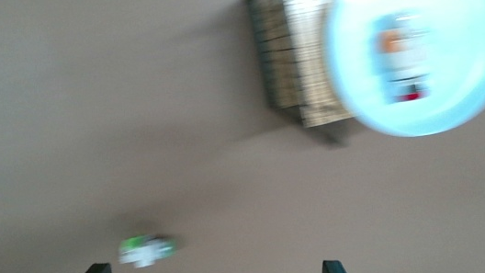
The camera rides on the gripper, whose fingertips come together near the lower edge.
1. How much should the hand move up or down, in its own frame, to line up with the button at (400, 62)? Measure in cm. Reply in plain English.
In the end effector's frame, the vertical correction needed to align with the button at (400, 62) is 11.3 cm up.
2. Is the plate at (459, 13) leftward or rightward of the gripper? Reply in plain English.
Compared with the jaws, the plate at (459, 13) is off to the right.
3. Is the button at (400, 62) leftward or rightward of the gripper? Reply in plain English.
Compared with the jaws, the button at (400, 62) is off to the right.
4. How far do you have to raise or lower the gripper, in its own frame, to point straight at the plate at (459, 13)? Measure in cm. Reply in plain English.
For the arm to point straight at the plate at (459, 13), its up/down shift in gripper coordinates is 16.5 cm up.
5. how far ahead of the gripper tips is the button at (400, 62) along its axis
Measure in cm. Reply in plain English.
The forward distance from the fingertips along the gripper's pointing direction to the button at (400, 62) is 16.5 cm.
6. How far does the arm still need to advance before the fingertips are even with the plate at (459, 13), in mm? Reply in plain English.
The plate at (459, 13) lies ahead of the gripper tips, along the gripper axis, by 194 mm.
